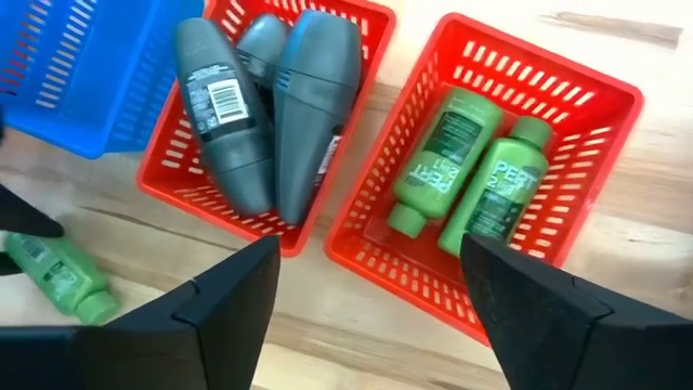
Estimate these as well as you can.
Tell me the horizontal and vertical moves to align the end effector with the red baskets at (x=565, y=91).
A: left by 120 mm and down by 39 mm B: left by 120 mm and up by 39 mm C: right by 120 mm and up by 39 mm D: right by 120 mm and down by 39 mm
C
How far forward, along the gripper's axis, is the red baskets at (x=565, y=91) from the tips of the jaws?
A: 118 mm B: 176 mm C: 394 mm D: 264 mm
A
